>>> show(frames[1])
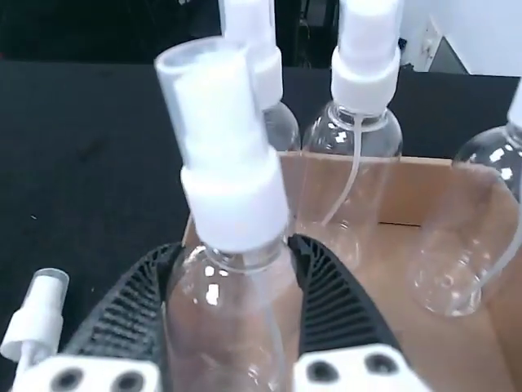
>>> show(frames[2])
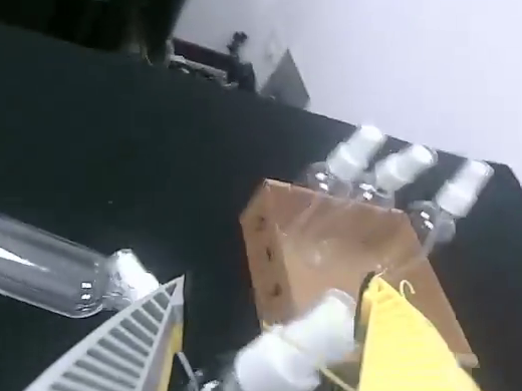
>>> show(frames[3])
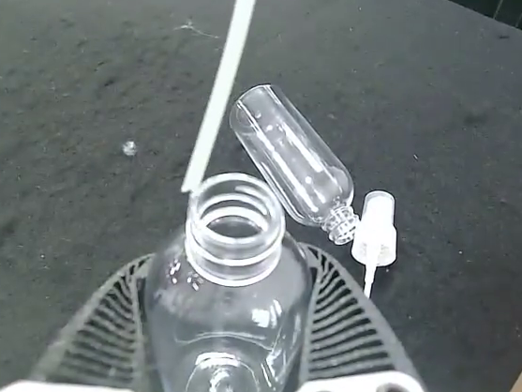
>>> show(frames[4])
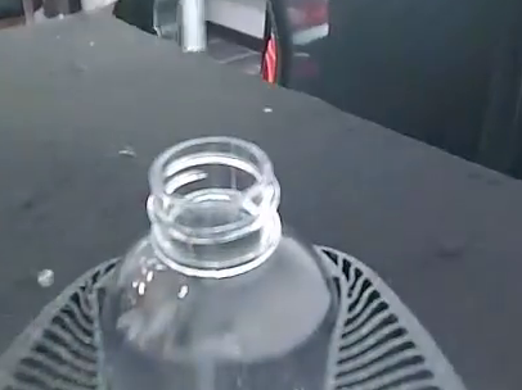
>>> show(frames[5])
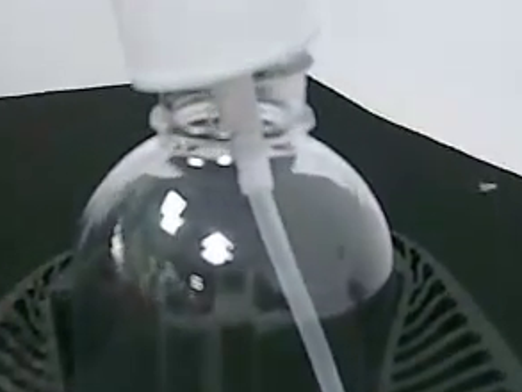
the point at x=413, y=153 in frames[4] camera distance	47.0 cm
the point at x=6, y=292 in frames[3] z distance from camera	22.9 cm
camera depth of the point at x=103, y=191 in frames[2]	35.8 cm
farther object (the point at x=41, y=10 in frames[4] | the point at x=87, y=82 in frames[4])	the point at x=41, y=10 in frames[4]
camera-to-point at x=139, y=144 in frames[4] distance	46.1 cm
